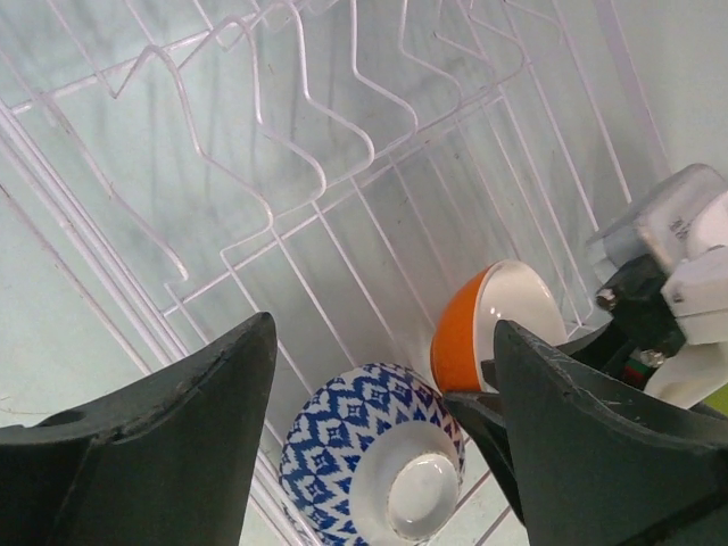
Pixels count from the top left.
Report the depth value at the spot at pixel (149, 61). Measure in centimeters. About 27 cm.
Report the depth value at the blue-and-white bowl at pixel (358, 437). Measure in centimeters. About 25 cm.
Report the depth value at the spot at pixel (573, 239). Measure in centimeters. About 42 cm.
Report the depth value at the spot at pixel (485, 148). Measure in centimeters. About 37 cm.
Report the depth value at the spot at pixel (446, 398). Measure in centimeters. About 27 cm.
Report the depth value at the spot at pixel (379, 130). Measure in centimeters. About 33 cm.
